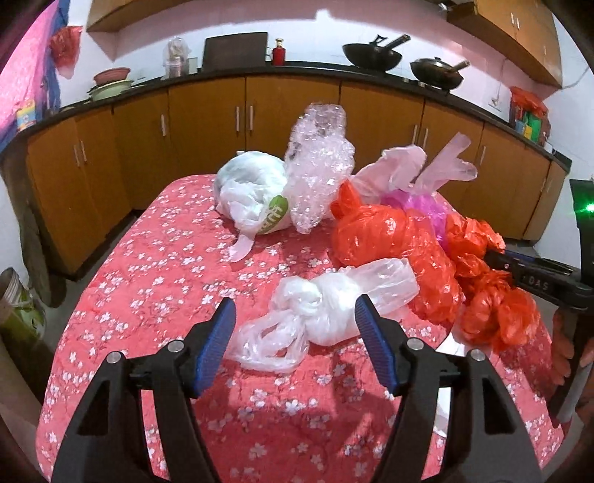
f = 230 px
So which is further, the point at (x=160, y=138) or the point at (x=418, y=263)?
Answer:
point at (x=160, y=138)
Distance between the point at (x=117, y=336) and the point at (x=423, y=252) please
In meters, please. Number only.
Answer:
0.271
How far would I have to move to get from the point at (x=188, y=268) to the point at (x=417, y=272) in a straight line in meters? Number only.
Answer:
0.217
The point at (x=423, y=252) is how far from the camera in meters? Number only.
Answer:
0.172
